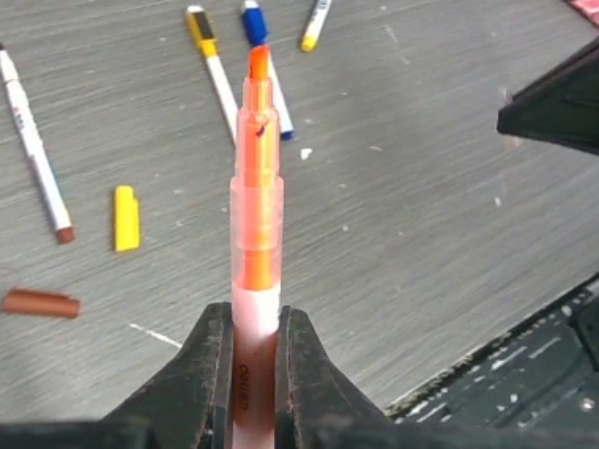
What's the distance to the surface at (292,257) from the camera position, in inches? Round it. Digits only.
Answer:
17
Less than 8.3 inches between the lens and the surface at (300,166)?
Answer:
No.
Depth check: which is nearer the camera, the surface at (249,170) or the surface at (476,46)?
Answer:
surface at (249,170)
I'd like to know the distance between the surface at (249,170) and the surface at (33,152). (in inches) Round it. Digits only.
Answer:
12
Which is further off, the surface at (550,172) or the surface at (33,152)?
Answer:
surface at (550,172)
